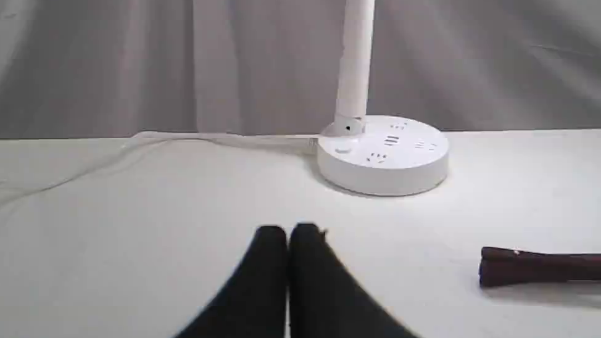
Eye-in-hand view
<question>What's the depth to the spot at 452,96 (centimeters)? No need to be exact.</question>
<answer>150 cm</answer>
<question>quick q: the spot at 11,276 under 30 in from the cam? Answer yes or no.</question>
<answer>yes</answer>
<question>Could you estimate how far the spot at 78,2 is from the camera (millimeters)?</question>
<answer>1361 mm</answer>
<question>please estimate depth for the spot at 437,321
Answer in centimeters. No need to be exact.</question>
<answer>41 cm</answer>
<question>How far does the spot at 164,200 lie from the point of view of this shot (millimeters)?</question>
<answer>569 mm</answer>
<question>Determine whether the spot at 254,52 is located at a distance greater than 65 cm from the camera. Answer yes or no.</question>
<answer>yes</answer>
